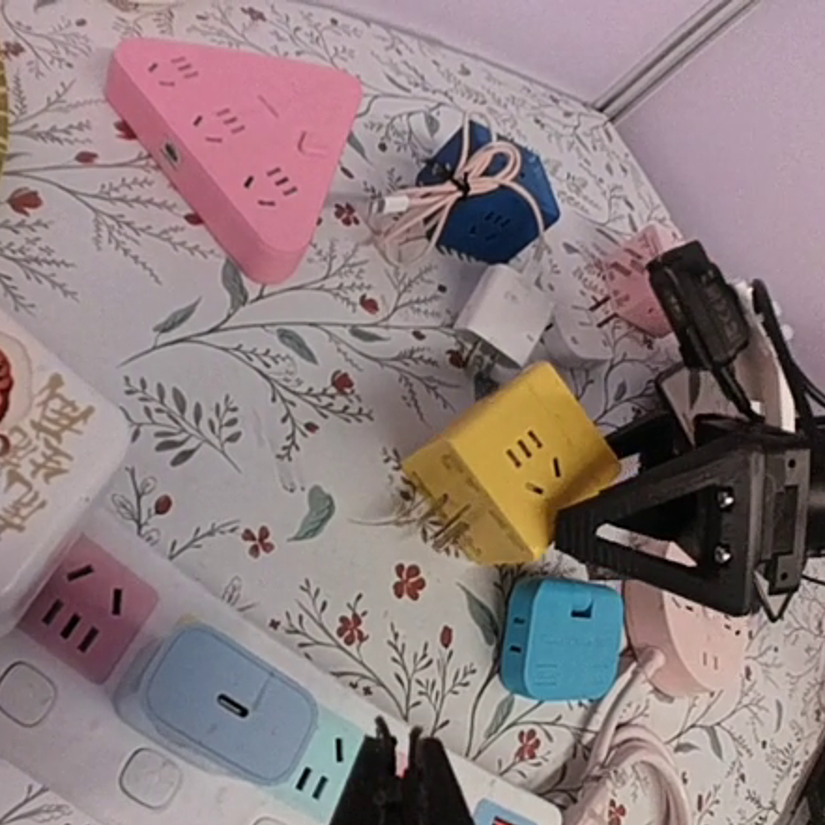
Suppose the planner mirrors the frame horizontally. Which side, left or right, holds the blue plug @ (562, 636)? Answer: Left
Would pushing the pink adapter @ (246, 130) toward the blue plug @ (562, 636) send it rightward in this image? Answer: Yes
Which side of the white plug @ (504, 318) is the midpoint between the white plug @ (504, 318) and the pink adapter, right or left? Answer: Left
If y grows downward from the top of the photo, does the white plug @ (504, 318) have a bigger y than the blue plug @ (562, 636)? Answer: No
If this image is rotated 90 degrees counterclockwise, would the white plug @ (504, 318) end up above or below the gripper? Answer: Above
